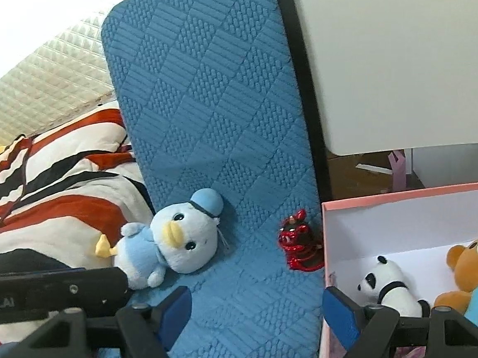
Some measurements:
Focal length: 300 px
**Before I pick it up, is the red trinket wider than 10 cm? Return JSON.**
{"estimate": false}

**How long is the red trinket in reality? [cm] Return JSON.**
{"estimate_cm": 10.1}

**which of the panda and the blue quilted cushion does the camera see from farther away
Return JSON.**
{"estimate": "blue quilted cushion"}

